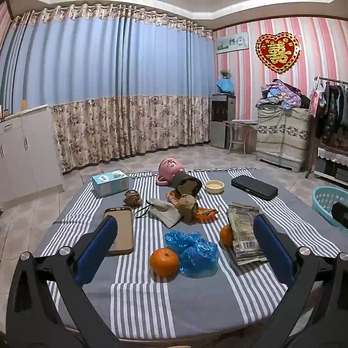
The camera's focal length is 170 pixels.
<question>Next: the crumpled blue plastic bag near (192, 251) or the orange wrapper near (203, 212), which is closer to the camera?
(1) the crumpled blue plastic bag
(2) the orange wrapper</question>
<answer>1</answer>
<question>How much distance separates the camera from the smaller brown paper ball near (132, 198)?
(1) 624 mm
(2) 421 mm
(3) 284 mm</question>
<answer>2</answer>
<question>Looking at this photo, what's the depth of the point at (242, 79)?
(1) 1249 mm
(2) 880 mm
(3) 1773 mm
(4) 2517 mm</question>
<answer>4</answer>
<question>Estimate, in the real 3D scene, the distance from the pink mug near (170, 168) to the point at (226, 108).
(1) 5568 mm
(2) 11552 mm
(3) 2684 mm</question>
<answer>3</answer>
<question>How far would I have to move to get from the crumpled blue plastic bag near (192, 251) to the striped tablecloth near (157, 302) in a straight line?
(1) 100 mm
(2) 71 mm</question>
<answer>1</answer>
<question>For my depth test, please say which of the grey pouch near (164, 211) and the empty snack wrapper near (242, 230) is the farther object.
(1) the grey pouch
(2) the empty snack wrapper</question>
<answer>1</answer>
